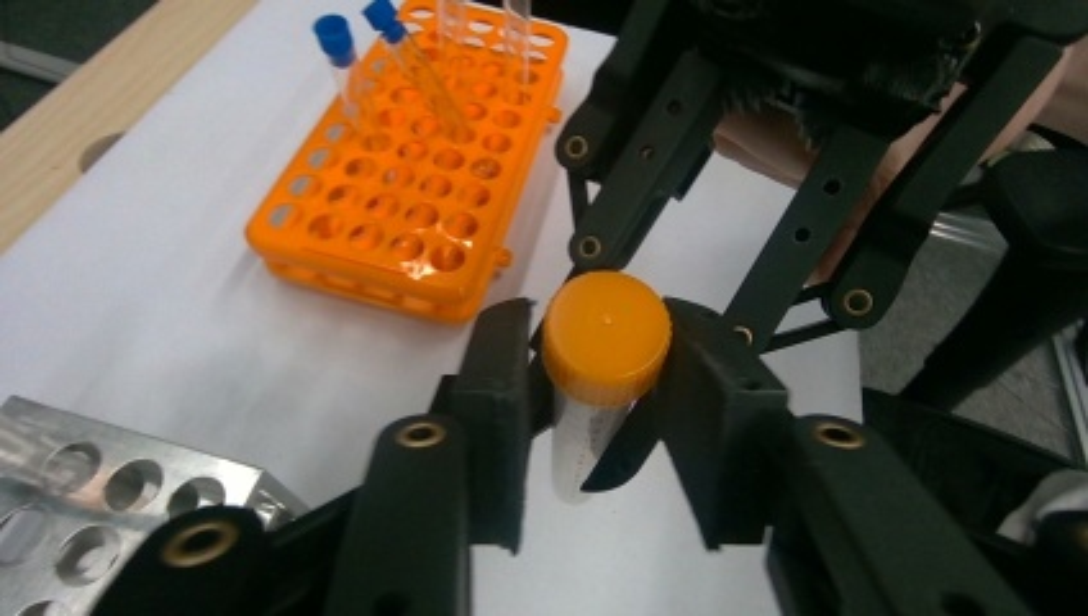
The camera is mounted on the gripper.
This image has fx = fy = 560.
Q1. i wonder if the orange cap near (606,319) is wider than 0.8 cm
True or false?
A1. true

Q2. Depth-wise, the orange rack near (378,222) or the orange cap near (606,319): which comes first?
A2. the orange cap

